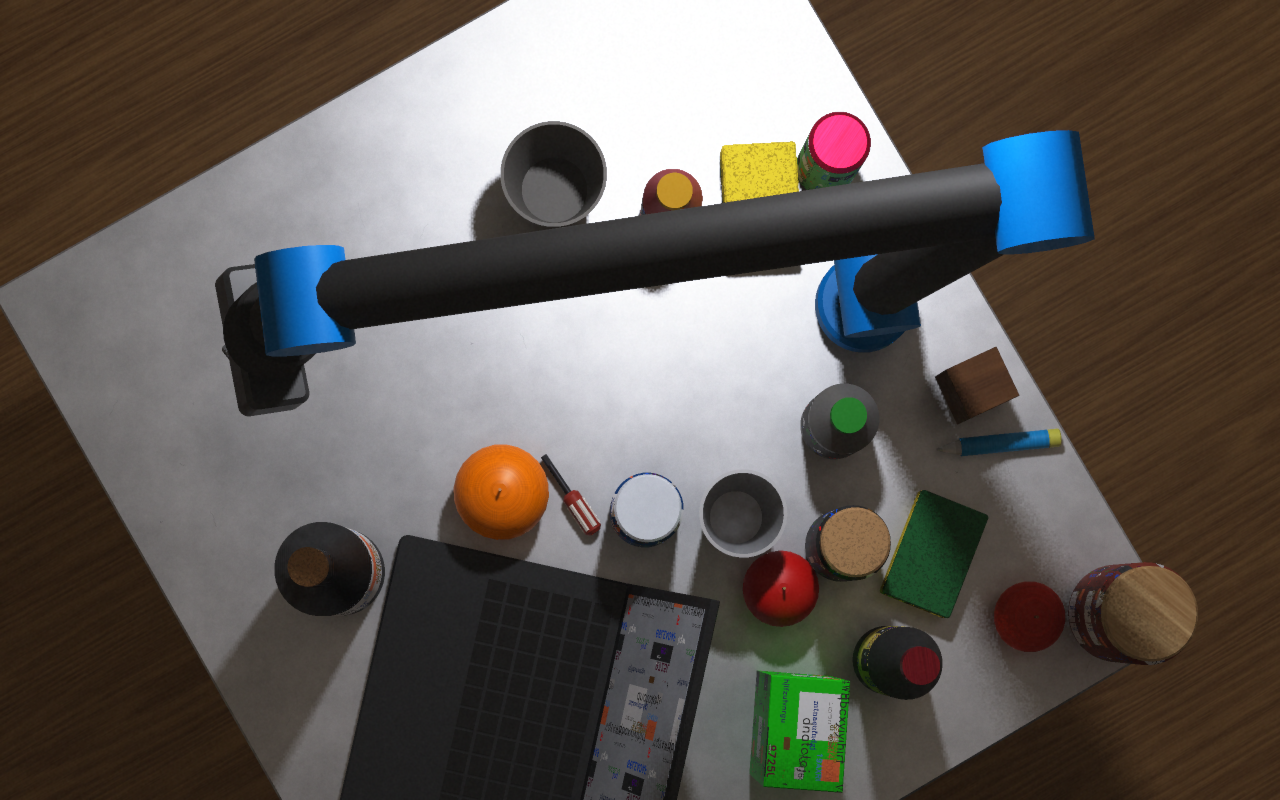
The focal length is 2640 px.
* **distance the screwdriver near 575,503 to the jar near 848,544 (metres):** 0.26
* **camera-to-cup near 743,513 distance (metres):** 2.32
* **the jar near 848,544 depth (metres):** 2.20
